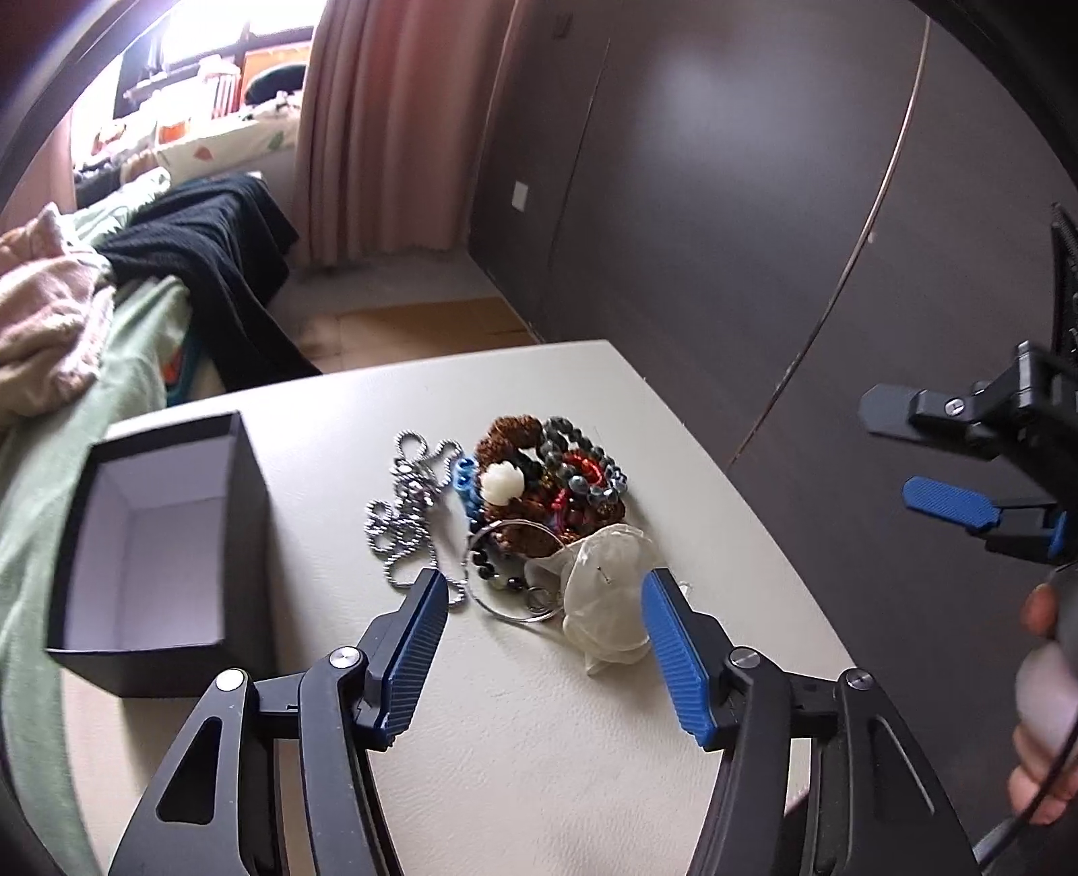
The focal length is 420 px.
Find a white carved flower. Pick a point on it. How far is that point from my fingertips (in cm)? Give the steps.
Where the fingertips would meet: at (541, 575), depth: about 13.1 cm
White carved flower: at (497, 482), depth: about 16.7 cm
Forward = object depth - fingertip depth = 16.7 - 13.1 = 3.6 cm
Right of the fingertips: about -1.8 cm
Down from the fingertips: about -2.9 cm
Total distance = sqrt(forward^2 + right^2 + down^2) = sqrt(3.6^2 + (-1.8)^2 + (-2.9)^2) = 5.0 cm
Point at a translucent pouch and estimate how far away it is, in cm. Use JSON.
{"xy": [607, 593], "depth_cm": 16.3}
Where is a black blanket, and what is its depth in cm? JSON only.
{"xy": [216, 263], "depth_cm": 43.4}
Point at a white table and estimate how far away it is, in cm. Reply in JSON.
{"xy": [540, 728], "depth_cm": 14.5}
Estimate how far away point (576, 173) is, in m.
0.819
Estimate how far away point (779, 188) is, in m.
0.424
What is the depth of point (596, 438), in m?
0.265
